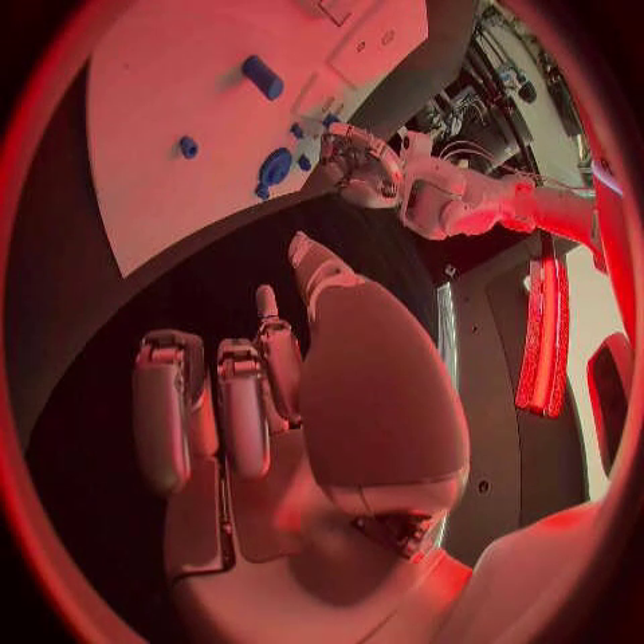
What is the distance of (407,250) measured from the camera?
5.991 ft

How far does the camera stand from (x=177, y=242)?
19.8 centimetres

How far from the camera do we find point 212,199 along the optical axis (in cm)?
19.4

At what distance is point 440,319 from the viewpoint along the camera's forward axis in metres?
1.918

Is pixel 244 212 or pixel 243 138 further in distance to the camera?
pixel 244 212

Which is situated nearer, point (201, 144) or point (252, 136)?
point (201, 144)

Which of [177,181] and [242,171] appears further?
[242,171]

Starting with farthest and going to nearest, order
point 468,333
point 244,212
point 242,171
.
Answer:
point 468,333 → point 244,212 → point 242,171

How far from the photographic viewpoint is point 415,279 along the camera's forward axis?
1737mm

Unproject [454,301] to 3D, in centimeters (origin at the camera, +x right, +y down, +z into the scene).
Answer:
(174.0, -20.8, 190.0)

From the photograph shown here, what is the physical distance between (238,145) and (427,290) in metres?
2.264

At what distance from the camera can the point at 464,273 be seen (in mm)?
1961

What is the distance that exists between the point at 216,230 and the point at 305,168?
181mm

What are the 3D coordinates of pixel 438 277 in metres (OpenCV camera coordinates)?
(1.707, -0.506, 2.186)

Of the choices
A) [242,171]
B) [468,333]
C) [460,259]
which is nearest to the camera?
[242,171]

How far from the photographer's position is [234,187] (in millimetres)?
213

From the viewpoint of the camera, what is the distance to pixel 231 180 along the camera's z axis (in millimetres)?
197

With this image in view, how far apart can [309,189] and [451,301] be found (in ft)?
7.525

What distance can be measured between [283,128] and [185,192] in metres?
0.142

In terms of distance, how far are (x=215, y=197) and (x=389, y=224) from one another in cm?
186.7

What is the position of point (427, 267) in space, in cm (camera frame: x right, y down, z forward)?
(153.7, -60.5, 220.3)

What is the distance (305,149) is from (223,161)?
6.59 inches

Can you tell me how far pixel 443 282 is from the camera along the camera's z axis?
7.146 feet
